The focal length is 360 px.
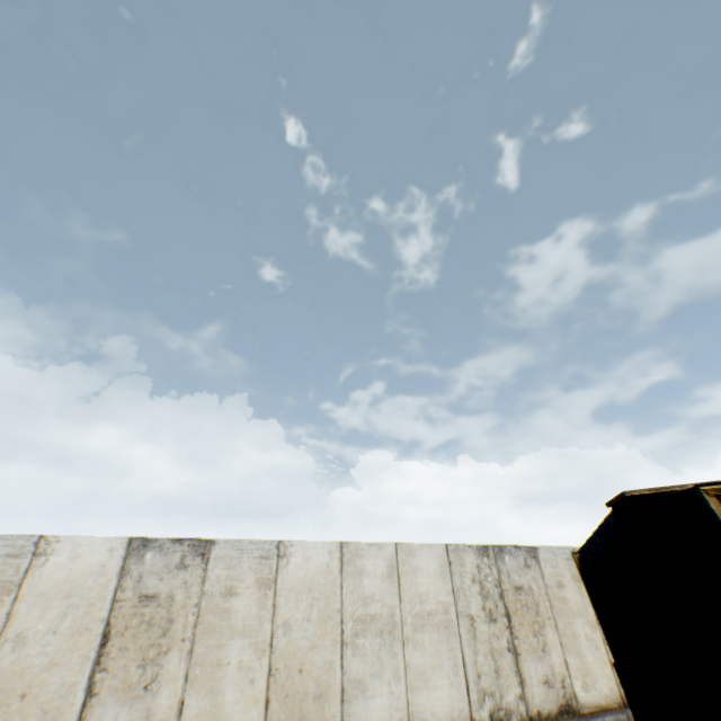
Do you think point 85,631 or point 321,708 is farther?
point 321,708

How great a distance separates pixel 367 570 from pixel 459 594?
6.74 ft

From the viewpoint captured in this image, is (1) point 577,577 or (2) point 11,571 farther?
(1) point 577,577

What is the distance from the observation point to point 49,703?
4785mm

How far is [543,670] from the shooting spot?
7223 millimetres

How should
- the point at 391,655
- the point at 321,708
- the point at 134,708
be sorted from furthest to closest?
the point at 391,655, the point at 321,708, the point at 134,708

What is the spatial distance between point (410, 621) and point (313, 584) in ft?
6.62

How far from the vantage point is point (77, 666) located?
5047 millimetres

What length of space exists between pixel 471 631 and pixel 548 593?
2.28 m

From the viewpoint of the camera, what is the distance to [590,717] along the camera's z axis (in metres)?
7.04

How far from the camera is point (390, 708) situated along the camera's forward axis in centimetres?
604

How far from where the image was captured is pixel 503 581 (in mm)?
7910

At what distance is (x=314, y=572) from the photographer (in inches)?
264

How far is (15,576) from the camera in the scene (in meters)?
5.30

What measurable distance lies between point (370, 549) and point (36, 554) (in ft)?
18.1

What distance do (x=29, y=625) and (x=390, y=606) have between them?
18.4 feet

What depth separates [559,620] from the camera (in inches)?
311

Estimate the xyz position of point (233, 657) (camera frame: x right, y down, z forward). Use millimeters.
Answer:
(-1997, 4677, 5680)

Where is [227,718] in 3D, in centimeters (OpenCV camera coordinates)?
(-196, 526, 530)

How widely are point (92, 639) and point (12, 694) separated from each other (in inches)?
35.4

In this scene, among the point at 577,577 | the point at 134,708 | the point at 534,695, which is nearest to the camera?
the point at 134,708

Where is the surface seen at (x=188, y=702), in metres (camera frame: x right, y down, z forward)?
(-2.50, 4.98, 5.25)
